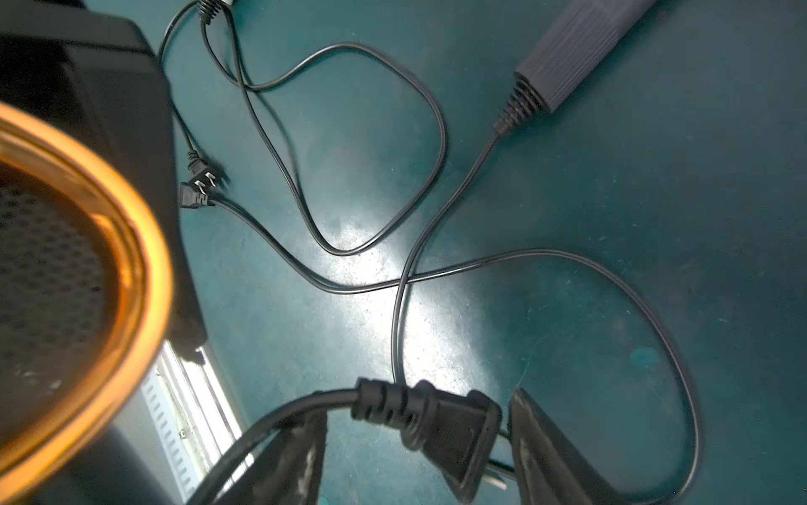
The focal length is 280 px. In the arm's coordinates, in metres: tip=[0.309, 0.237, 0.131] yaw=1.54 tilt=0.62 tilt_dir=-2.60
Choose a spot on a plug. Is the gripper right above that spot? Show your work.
Plug: pixel (447, 425)
Going straight down, the gripper lands at: (415, 407)
Error right in the image ≈ 0.011 m
Error up in the image ≈ -0.002 m
Image right, in the arm's axes = (cos(yaw), sin(yaw)) = (cos(1.54), sin(1.54)) = (0.031, 1.000)
Image up, in the arm's axes = (-sin(yaw), cos(yaw)) = (-1.000, 0.031)
Move = error right × image right + error up × image up = 0.011 × (0.031, 1.000) + (-0.002) × (-1.000, 0.031) = (0.002, 0.011) m
Target = tip + move = (0.309, 0.237) + (0.002, 0.011) = (0.311, 0.248) m
Distance to move = √(0.002² + 0.011²) = 0.011 m
Lined up (within 0.02 m)? 0.011 < 0.02, so yes
